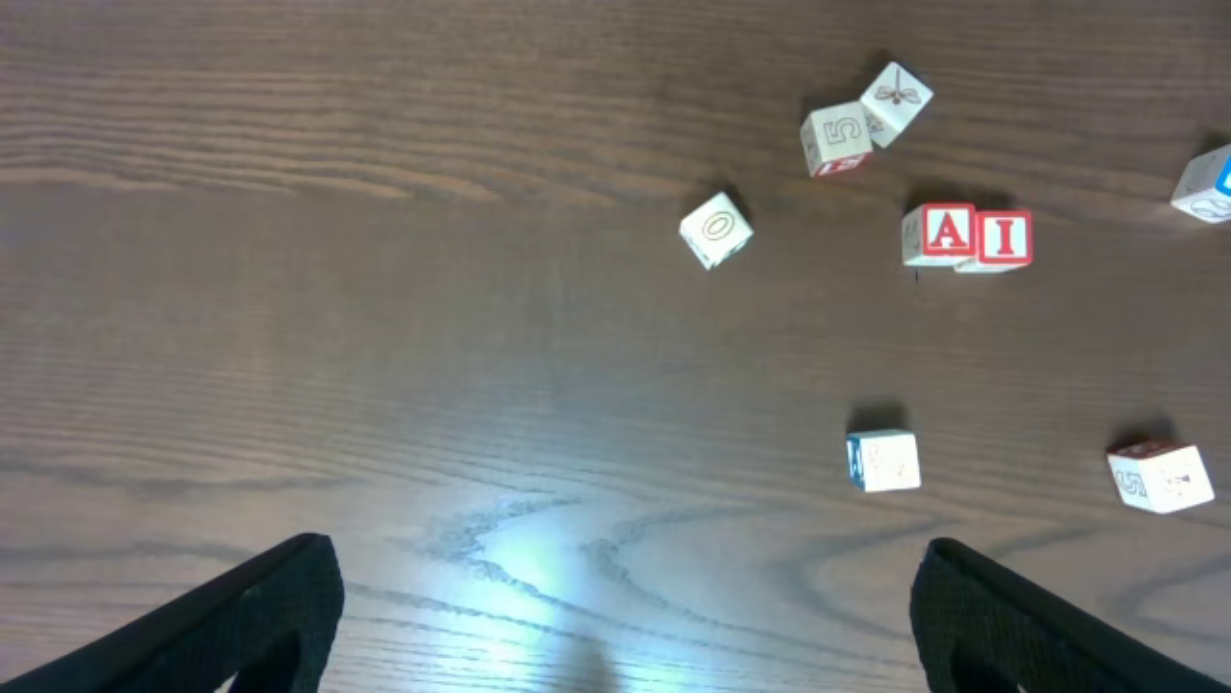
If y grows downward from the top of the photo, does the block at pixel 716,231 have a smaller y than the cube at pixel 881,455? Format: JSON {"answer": "yes"}
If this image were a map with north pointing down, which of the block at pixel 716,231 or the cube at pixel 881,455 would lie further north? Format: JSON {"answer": "the cube"}
